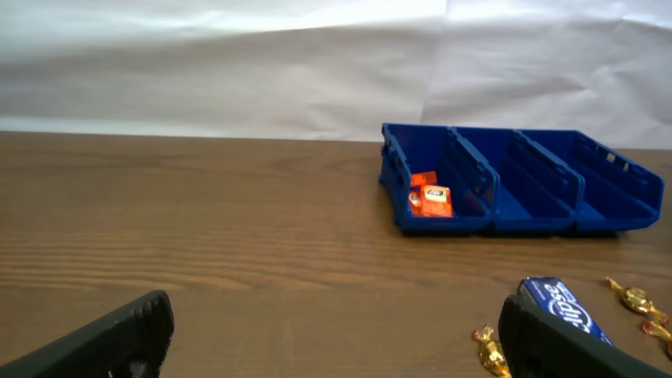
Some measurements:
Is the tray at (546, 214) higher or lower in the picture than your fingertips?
higher
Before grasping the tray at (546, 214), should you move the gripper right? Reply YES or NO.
YES
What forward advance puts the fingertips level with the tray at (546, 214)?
30.4 cm
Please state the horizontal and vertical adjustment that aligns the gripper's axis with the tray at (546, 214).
24.8 cm to the right, then 13.9 cm down
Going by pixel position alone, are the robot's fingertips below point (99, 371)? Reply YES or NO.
NO
